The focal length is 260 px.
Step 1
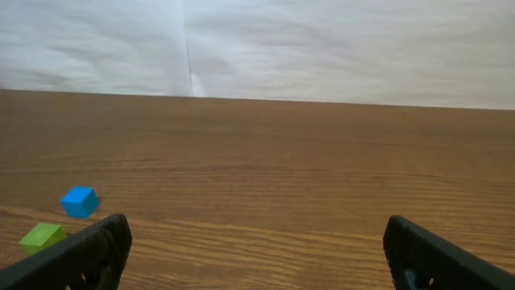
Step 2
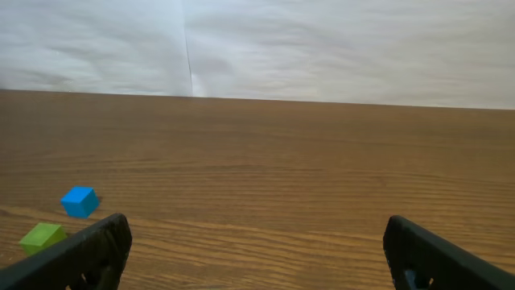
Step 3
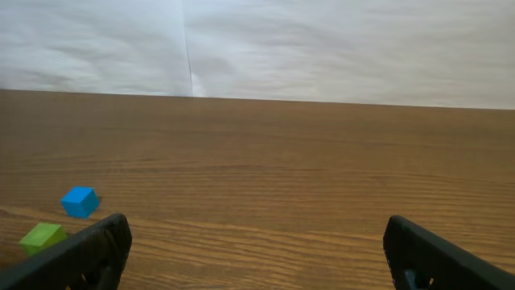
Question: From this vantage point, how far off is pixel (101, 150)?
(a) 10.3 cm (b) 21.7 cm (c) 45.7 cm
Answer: c

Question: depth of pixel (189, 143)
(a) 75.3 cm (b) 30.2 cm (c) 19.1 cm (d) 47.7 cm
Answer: d

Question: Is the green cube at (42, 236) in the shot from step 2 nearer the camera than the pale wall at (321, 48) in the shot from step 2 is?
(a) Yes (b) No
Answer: a

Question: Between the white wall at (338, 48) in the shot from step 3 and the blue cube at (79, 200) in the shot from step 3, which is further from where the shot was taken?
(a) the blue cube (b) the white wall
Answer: b

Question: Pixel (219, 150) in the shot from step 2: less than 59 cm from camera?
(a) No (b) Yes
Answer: b

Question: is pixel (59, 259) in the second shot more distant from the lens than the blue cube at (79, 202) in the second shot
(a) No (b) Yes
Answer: a

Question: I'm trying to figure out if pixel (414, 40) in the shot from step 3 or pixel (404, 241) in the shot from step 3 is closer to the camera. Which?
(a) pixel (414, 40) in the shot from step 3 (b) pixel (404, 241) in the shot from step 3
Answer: b

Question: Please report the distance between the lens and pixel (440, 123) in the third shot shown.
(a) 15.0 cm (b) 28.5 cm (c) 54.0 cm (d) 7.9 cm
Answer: c

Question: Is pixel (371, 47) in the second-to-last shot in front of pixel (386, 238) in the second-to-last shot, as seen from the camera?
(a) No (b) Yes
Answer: a

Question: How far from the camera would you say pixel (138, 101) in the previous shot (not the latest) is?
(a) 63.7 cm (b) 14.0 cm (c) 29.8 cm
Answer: a

